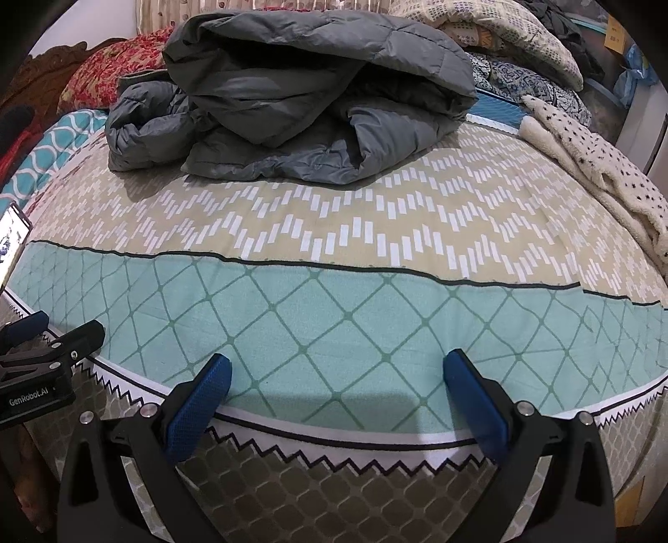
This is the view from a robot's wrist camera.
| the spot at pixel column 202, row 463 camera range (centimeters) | 7.3 |
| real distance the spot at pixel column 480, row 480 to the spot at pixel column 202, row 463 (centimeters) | 11.2 |
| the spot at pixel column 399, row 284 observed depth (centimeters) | 12.0 |
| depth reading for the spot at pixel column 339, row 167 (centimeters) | 15.2 |
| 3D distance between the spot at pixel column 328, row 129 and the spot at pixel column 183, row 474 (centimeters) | 22.2 |
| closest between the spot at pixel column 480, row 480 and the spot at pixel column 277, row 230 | spot at pixel column 480, row 480 |
